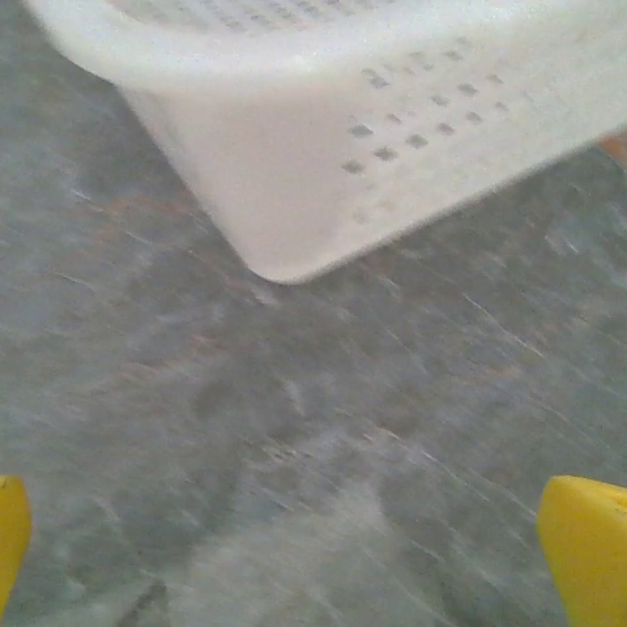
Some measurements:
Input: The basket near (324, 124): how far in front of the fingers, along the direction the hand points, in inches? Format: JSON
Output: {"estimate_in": 1.5}
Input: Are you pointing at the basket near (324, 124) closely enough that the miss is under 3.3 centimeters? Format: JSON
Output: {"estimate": false}
